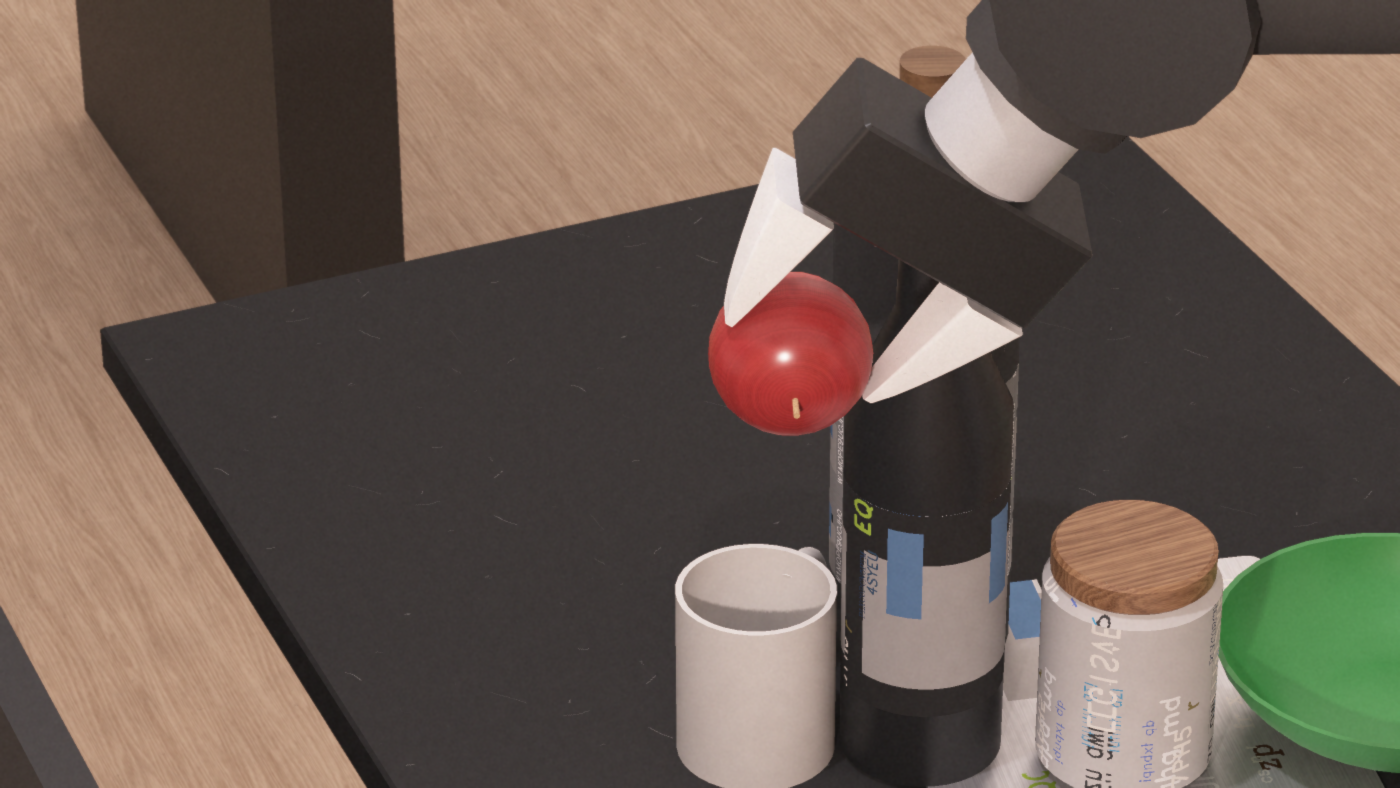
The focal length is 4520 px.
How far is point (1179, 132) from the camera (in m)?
4.43
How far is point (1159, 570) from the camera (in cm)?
203.1
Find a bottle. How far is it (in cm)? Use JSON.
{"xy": [925, 568], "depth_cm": 202.9}
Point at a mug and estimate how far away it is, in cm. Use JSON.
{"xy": [756, 666], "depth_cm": 205.7}
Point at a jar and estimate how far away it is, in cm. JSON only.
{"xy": [1128, 647], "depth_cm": 203.1}
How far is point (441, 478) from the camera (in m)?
2.32
